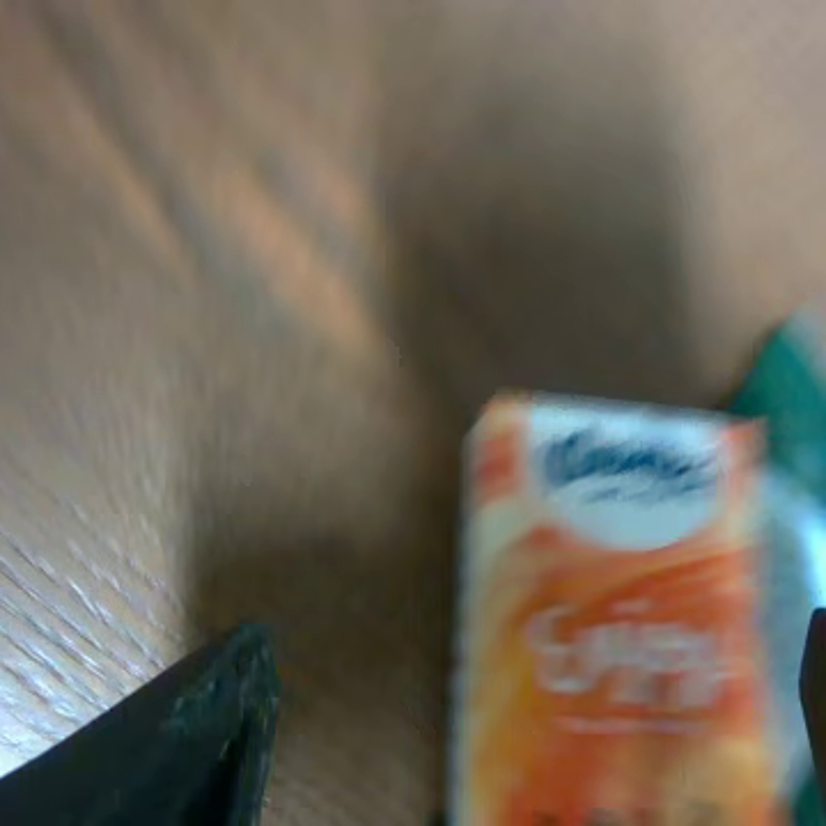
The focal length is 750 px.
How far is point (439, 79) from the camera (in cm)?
15.8
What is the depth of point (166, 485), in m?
0.124
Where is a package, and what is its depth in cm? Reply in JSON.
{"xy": [616, 733], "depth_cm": 11.2}
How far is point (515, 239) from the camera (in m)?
0.159
